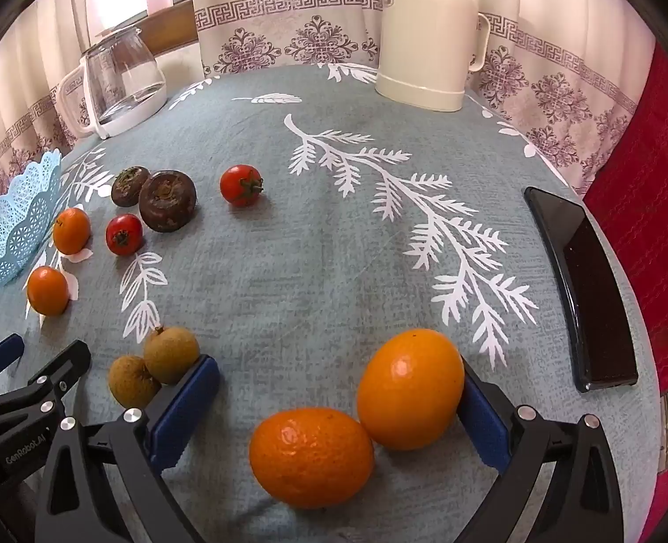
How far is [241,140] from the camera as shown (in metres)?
0.221

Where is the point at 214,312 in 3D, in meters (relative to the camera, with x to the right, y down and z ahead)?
(-0.059, 0.020, 0.124)

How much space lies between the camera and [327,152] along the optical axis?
0.658 ft

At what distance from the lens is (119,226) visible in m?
0.133

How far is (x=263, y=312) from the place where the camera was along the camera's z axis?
124 millimetres

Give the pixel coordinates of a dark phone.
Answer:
(579, 288)

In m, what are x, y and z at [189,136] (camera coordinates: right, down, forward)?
(-0.157, -0.150, 0.240)

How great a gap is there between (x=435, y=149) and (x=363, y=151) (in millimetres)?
68

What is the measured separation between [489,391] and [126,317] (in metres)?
0.179

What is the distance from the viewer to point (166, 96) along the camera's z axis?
0.352 meters

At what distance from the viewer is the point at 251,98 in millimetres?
291

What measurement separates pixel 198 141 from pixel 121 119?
256 mm

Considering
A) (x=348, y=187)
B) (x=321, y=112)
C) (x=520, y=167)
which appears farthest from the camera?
(x=321, y=112)

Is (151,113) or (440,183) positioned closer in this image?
(440,183)

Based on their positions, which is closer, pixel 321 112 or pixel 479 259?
pixel 479 259

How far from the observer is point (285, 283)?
0.133 meters

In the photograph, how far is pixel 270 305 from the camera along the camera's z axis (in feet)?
0.414

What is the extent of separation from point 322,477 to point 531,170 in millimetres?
294
